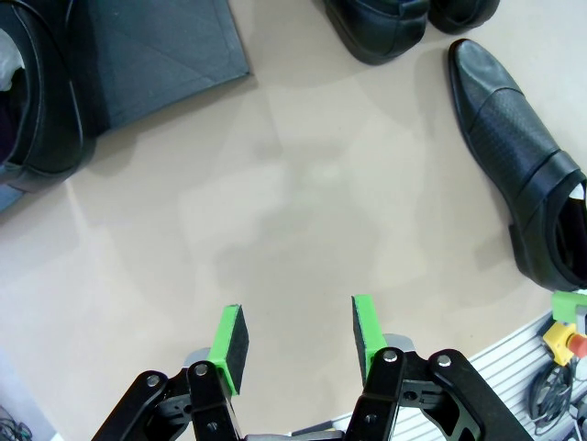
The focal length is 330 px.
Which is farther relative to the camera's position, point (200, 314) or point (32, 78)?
point (200, 314)

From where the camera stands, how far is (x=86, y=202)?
11.80 inches

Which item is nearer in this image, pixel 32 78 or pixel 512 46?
pixel 32 78

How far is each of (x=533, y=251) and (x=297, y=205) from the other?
232 millimetres

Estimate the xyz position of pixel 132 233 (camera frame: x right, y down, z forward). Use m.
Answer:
(-0.164, 0.008, 0.305)

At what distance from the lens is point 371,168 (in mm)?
302

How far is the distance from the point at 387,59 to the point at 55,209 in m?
0.376

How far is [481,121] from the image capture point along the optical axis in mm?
262

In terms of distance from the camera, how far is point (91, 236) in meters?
0.305

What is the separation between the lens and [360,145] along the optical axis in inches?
11.78

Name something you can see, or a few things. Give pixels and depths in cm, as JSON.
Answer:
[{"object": "stand", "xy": [157, 55], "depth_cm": 21.8}, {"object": "table", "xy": [303, 231], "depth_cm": 30.9}]

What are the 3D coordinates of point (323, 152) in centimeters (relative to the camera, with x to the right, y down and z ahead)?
(2.5, -6.7, 30.0)

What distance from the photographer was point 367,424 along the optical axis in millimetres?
78

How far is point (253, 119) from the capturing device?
0.965 ft

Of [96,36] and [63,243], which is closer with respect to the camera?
[96,36]

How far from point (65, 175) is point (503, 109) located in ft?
1.190

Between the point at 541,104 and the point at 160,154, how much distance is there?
1.388 feet

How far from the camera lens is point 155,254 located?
309 mm
